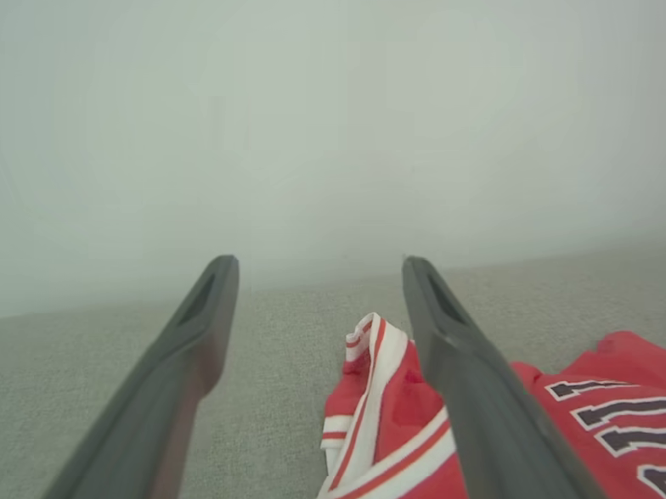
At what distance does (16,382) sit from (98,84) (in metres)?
0.295

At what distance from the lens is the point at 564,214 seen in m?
0.602

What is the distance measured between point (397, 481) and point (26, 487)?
18.9 centimetres

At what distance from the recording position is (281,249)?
1.746 feet

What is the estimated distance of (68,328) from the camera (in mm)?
314

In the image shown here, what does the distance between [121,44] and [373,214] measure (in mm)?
336

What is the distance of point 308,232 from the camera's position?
0.531 m

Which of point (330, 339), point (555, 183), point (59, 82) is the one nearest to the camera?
point (330, 339)

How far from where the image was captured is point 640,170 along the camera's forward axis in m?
0.596

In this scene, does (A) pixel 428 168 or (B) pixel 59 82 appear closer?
(B) pixel 59 82

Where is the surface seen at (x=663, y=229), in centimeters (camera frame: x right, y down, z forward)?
(50.8, -3.1, 65.5)

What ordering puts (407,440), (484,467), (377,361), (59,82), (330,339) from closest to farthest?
1. (484,467)
2. (407,440)
3. (377,361)
4. (330,339)
5. (59,82)

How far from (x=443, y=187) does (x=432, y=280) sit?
46.8 centimetres

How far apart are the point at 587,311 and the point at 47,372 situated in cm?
42.8

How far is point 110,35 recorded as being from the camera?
0.386 meters

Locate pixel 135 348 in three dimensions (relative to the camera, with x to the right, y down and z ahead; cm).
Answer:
(-14.5, 7.3, 29.4)

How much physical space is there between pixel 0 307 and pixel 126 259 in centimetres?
17.3

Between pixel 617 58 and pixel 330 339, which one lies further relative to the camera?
pixel 617 58

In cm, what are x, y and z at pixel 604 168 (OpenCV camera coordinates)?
(37.0, -11.1, 58.1)

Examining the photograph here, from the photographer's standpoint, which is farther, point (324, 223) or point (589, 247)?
point (589, 247)

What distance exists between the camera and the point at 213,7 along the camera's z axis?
397mm

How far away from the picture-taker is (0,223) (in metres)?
0.438

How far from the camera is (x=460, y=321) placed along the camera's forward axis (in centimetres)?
8.8
